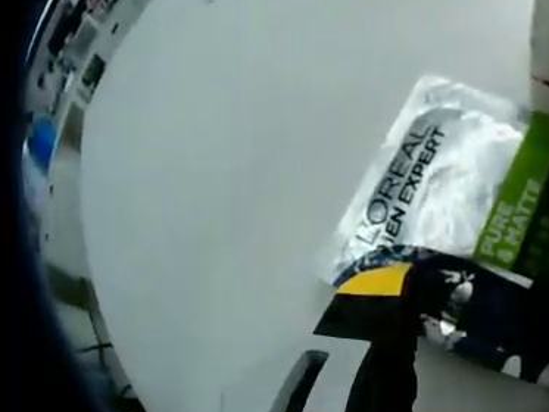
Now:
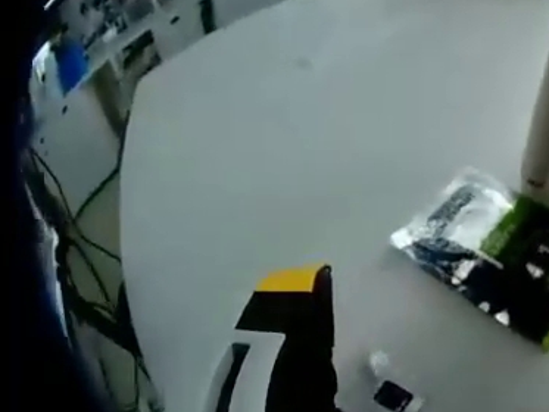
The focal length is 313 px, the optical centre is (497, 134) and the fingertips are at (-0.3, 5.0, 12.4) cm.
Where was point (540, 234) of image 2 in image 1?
out of view
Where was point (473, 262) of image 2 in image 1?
[467, 287]
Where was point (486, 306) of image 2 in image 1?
[516, 366]
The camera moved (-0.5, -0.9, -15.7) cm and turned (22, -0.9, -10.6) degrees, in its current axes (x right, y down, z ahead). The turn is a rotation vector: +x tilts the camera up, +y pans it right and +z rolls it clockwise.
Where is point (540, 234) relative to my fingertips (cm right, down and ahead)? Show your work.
Same point in image 1: out of view, so can't triangulate
Depth by eye ≈ 26.8 cm
Right of the camera ≈ 3.9 cm
Down from the camera ≈ 8.9 cm
From the fingertips = (right, down, depth) - fingertips = (3.9, 8.9, 26.8) - (-0.3, 5.0, 12.4) = (4.2, 3.9, 14.4) cm
Between the fingers? no
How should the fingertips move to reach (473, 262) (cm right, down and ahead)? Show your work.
Same point in image 1: (467, 287)
Lens distortion: significant, but it mostly cancels in the depth
Without the rotation = (467, 287) rotated by (-22, 0.9, 10.6) degrees = (412, 468)
Parallax in y = 468 - 262 = 206 px
Pixels from centre = 468 - 134 = 334 px
Depth = (focal length * move down - pixels from centre * move ahead) / parallax = (313 * (-0.9) - 334 * (-15.7)) / 206 = (-281.7 - (-5243.8)) / 206 = 4962.1 / 206 = 24.1 cm
Right of the camera ≈ -2.0 cm
Down from the camera ≈ 10.5 cm
From the fingertips = (right, down, depth) - fingertips = (-2.0, 10.5, 24.1) - (-0.3, 5.0, 12.4) = (-1.7, 5.5, 11.7) cm
Between the fingers? no
